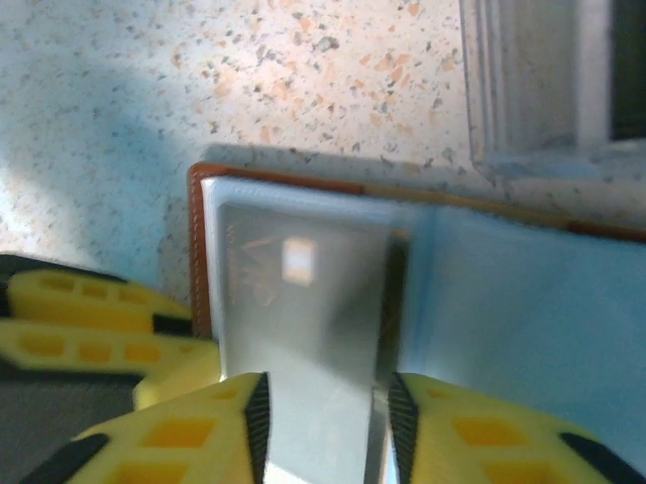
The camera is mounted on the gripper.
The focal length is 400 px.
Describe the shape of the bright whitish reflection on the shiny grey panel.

It is a small, roughly rectangular patch.

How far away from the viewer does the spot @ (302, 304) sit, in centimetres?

10.8

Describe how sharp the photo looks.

The photo is rather soft and blurry, with little fine detail.

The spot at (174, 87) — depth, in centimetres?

12.7

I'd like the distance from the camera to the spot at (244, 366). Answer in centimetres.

12.4

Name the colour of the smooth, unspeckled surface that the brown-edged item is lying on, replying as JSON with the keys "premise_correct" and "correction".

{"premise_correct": false, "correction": "The surface is not plain; it is pale with orange, brown and grey speckles."}

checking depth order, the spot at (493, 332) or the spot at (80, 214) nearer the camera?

spot at (493, 332)

